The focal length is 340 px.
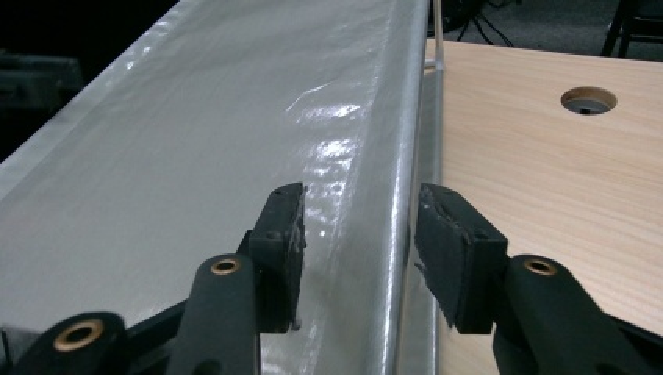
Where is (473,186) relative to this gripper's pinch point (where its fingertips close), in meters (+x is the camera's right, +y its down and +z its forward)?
(0.132, -0.007, 0.225)

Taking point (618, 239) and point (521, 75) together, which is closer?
point (618, 239)

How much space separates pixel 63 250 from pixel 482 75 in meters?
0.47

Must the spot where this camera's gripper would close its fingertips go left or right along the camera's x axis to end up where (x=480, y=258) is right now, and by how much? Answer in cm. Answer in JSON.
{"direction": "right", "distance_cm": 2.2}

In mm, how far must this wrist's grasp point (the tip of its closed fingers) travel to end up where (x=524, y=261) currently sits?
54

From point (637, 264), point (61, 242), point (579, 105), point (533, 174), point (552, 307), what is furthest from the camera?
point (579, 105)

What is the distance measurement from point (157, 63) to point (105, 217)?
18.3 centimetres

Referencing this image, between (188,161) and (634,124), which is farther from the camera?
(634,124)

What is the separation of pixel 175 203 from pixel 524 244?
0.889 ft

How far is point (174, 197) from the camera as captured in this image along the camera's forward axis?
199 millimetres

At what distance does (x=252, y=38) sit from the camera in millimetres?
311

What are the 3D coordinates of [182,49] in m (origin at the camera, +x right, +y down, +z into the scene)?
(-0.144, -0.134, 0.328)

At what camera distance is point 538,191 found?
31.3 cm

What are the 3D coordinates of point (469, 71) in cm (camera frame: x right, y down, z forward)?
(18.8, -15.7, 45.7)

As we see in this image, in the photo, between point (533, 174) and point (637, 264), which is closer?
point (637, 264)

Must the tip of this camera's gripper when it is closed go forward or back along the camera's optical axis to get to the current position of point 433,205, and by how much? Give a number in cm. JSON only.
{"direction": "back", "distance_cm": 2.4}

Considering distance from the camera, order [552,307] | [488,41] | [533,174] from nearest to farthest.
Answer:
[552,307] → [533,174] → [488,41]

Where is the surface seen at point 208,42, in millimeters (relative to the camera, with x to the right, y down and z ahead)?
(-117, -139, 325)

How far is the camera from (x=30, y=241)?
200mm

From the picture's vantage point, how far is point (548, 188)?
312 millimetres

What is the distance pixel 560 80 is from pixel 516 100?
0.06m

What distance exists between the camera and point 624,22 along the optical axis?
32.11 inches

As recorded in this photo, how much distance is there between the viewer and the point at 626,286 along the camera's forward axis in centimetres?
24.5

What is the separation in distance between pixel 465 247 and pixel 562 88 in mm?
416

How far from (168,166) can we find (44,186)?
0.283 ft

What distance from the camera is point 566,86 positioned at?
1.276ft

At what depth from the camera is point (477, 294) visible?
0.237ft
